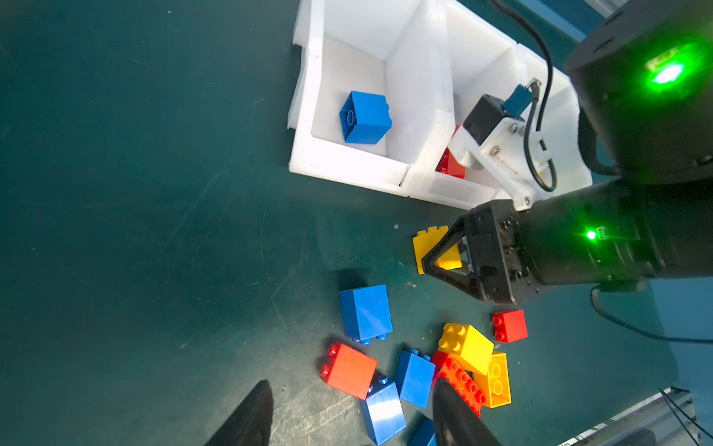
Would the blue brick at (417, 369) need to move right to be level horizontally with the gripper, the gripper staying put?
Options: Yes | No
No
The yellow brick at (464, 342) stays where it is. Does the blue lego at (365, 116) need to move up or down in the image to get there?
Options: down | up
down
For horizontal alignment with the stationary gripper, must the blue lego at (365, 116) be moved to the left?
Options: Yes | No
Yes
Which direction, right or left, takes the gripper closer to the yellow brick at (464, 342)?
Options: right | left
right
Should the blue brick at (417, 369) go down or up in the frame in order to reach the blue lego at (365, 116)?
Options: up | down
up
